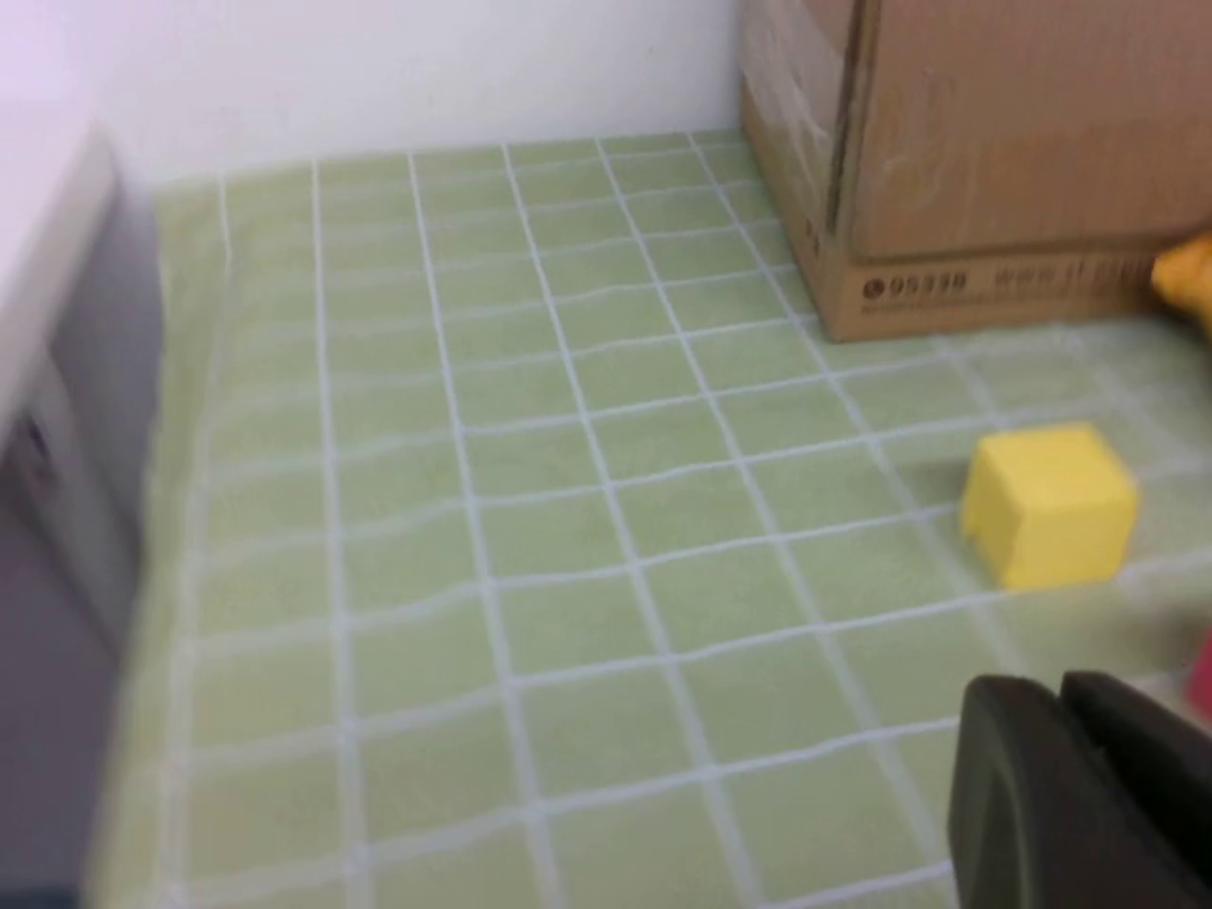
Is the breadth of the yellow cube near column 1048, row 502 smaller than 11cm? Return a boolean.
Answer:
True
How far does the yellow cube near column 1048, row 502 lie from the point of view of this shot? (in cm) Digits only.
Answer:
34.8
